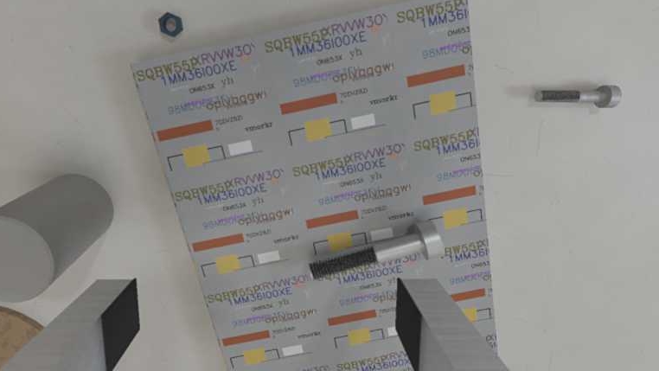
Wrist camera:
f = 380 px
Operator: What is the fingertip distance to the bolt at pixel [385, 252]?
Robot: About 7.3 cm from the bolt at pixel [385, 252].
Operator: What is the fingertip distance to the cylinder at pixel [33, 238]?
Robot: About 9.5 cm from the cylinder at pixel [33, 238].
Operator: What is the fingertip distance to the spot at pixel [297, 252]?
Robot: About 6.3 cm from the spot at pixel [297, 252].
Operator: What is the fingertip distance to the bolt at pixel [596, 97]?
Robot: About 18.6 cm from the bolt at pixel [596, 97].
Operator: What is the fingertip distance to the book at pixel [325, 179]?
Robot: About 7.3 cm from the book at pixel [325, 179].
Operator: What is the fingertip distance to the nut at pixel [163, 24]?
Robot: About 13.4 cm from the nut at pixel [163, 24].
